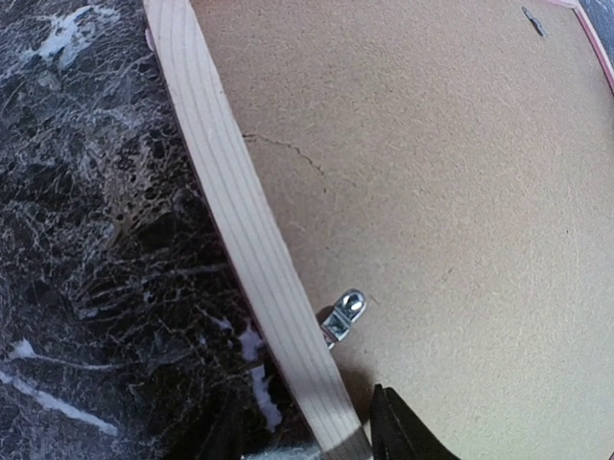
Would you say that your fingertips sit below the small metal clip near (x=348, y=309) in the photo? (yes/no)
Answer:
Yes.
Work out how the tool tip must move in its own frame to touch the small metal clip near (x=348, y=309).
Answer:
Right: 1.3cm, up: 2.3cm and forward: 2.1cm.
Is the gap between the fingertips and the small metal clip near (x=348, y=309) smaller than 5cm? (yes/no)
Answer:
Yes.
